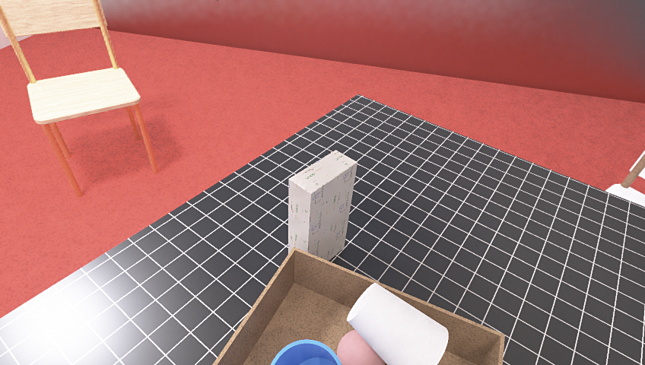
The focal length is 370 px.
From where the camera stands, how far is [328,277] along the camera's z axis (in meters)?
0.47

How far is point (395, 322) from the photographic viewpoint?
366 mm

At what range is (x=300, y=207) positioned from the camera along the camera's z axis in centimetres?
44.4

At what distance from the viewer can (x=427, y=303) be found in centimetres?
42.4

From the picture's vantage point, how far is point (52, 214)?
1.79m

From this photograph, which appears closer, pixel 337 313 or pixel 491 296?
pixel 337 313

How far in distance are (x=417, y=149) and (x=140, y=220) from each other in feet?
4.95

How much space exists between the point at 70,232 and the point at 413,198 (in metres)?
1.71

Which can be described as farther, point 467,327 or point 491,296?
point 491,296

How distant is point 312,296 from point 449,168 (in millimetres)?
410

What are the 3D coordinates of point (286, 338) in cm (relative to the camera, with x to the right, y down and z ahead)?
(-4.5, 19.3, 45.6)

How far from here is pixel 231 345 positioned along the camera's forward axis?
1.235 ft

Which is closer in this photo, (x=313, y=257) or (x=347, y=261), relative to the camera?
(x=313, y=257)

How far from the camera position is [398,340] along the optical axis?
36.1 centimetres

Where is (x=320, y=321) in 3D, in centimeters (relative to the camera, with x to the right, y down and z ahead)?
(-0.2, 17.9, 47.6)

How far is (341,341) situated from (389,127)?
0.55 metres

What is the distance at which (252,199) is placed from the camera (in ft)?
2.11
